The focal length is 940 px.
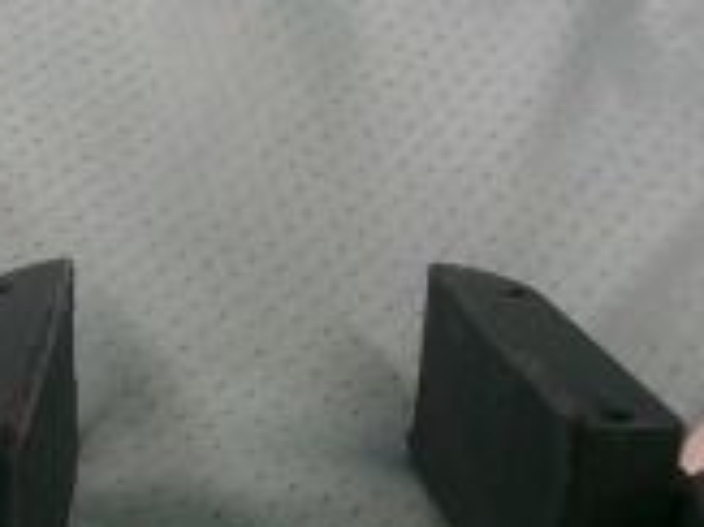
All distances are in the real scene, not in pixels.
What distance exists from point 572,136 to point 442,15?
35 millimetres

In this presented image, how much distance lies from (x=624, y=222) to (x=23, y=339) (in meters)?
0.119

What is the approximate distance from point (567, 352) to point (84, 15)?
0.450 ft

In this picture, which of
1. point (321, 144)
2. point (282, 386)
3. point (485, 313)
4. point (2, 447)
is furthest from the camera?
point (321, 144)

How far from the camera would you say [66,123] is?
0.174 metres

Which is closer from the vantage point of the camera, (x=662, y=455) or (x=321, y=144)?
(x=662, y=455)

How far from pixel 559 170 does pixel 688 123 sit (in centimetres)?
2.6

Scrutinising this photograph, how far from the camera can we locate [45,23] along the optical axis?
183 millimetres

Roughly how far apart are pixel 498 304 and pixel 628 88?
10.6 cm

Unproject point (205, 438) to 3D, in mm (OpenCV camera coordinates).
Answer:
(-22, 26, 137)

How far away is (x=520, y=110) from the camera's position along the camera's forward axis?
182 millimetres

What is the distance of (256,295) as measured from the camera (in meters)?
0.161

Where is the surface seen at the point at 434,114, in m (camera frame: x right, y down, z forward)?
(0.014, -0.027, 0.179)

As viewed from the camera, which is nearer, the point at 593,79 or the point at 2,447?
the point at 2,447

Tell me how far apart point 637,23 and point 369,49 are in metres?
0.052

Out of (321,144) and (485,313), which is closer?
(485,313)

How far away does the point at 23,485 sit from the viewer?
0.228ft

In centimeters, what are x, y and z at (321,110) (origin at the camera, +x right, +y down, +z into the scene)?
(-0.6, -2.9, 17.8)

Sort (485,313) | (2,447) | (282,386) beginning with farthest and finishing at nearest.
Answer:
(282,386) > (485,313) > (2,447)

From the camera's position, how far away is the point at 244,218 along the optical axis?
167 mm

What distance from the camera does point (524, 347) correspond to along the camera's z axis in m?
0.084

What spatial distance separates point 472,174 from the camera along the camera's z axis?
17.5 centimetres

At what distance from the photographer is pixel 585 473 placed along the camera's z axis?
7.3 cm
